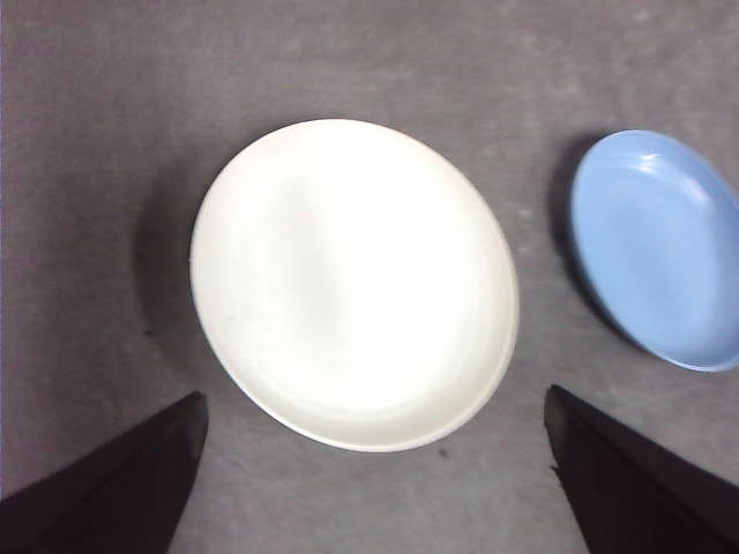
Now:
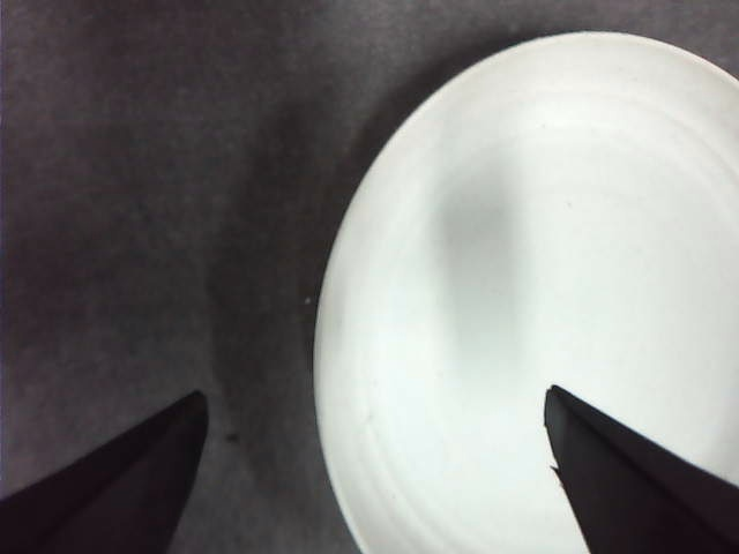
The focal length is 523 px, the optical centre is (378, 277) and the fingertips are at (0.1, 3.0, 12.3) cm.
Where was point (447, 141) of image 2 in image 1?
[263, 166]
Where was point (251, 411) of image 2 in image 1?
[159, 319]
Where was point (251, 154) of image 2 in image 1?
[153, 185]
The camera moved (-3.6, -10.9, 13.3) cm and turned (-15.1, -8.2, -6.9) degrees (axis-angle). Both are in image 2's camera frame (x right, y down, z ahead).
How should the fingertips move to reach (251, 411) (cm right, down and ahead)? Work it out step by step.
Match in image 1: (159, 319)
Lens distortion: small
Corrected for the turn = (159, 319) rotated by (15.1, 8.2, 6.9) degrees = (244, 160)
Shift in y = 160 - 411 = -251 px
Pixels from centre = 160 - 277 = -117 px
Depth = (focal length × move down - pixels from centre × move ahead) / shift = (523 × (-10.9) - (-117) × 13.3) / (-251) = (-5700.7 - (-1556.1)) / (-251) = -4144.6 / (-251) = 16.5 cm
Right of the camera = (x - centre x) × depth / focal length = (251 - 378) × 16.5 / 523 = -4.0 cm
Down from the camera = (y - centre y) × depth / focal length = (411 - 277) × 16.5 / 523 = 4.2 cm
From the fingertips = (right, down, depth) - fingertips = (-4.0, 4.2, 16.5) - (0.1, 3.0, 12.3) = (-4.1, 1.2, 4.2) cm
Between the fingers? no
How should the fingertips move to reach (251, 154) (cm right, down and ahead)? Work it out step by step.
Match in image 1: (153, 185)
Lens distortion: small
Corrected for the turn = (153, 185) rotated by (15.1, 8.2, 6.9) degrees = (243, 17)
Shift in y = 17 - 154 = -137 px
Pixels from centre = 17 - 277 = -260 px
Depth = (focal length × move down - pixels from centre × move ahead) / shift = (523 × (-10.9) - (-260) × 13.3) / (-137) = (-5700.7 - (-3458)) / (-137) = -2242.7 / (-137) = 16.4 cm
Right of the camera = (x - centre x) × depth / focal length = (251 - 378) × 16.4 / 523 = -4.0 cm
Down from the camera = (y - centre y) × depth / focal length = (154 - 277) × 16.4 / 523 = -3.9 cm
From the fingertips = (right, down, depth) - fingertips = (-4.0, -3.9, 16.4) - (0.1, 3.0, 12.3) = (-4.1, -6.9, 4.1) cm
Between the fingers? no
